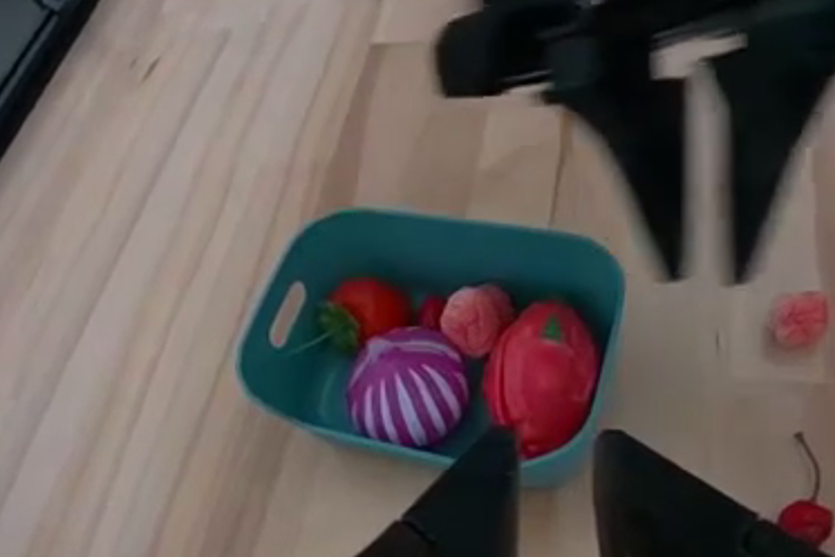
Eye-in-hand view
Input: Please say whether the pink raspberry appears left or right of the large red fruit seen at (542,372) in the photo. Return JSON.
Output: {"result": "right"}
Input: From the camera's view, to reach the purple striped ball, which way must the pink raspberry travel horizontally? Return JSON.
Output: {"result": "left"}
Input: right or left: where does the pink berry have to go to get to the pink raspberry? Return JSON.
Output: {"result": "right"}
